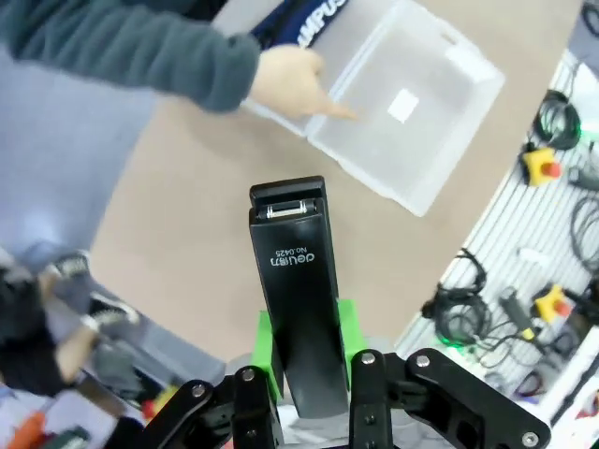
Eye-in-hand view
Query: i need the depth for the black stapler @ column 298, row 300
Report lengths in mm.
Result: 124 millimeters
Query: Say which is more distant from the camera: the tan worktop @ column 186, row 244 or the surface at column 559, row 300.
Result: The surface at column 559, row 300
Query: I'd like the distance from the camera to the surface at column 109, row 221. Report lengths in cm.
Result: 56 centimeters
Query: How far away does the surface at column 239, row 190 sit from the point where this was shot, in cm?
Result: 56 centimeters
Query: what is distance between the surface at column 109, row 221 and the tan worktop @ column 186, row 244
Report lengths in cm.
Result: 16 centimeters
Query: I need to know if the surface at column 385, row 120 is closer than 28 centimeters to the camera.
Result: No
